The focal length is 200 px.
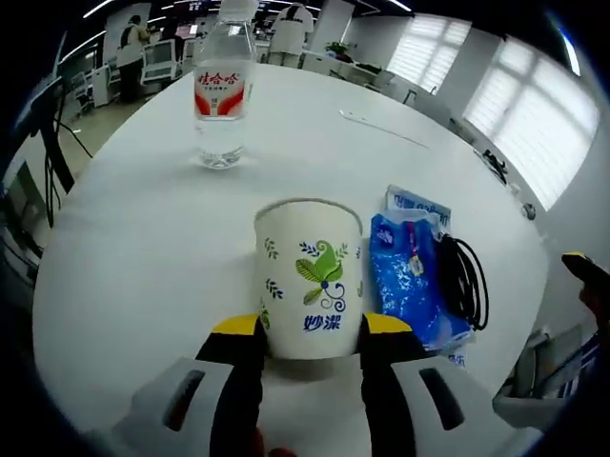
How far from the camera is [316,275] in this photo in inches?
3.55

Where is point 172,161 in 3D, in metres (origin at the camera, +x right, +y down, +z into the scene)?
(-0.163, -0.077, 0.184)

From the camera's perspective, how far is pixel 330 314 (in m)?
0.08

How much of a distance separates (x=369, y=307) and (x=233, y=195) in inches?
6.17

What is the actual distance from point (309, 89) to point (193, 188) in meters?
0.49

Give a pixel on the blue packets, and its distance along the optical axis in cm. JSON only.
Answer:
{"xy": [408, 281], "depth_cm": 15.5}

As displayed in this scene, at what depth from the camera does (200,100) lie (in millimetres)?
128

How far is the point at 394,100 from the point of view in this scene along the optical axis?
88.2 cm

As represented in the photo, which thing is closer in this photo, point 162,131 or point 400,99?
point 162,131

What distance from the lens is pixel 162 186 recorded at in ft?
0.53

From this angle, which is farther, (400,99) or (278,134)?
(400,99)

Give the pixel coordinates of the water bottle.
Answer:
[224, 90]

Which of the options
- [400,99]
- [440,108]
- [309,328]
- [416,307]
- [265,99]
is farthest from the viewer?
[400,99]

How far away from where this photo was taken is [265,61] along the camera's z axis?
189.2 centimetres

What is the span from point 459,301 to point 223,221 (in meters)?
0.22

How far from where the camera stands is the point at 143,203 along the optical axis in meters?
0.14

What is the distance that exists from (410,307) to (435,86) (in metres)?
3.79

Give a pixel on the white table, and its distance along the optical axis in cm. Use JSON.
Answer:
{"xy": [143, 238], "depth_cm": 12.6}

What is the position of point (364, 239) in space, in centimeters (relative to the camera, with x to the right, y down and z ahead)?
(5.1, 1.2, 19.3)

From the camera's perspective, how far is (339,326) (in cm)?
8.3

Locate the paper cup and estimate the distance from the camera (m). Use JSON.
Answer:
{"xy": [309, 277], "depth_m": 0.090}
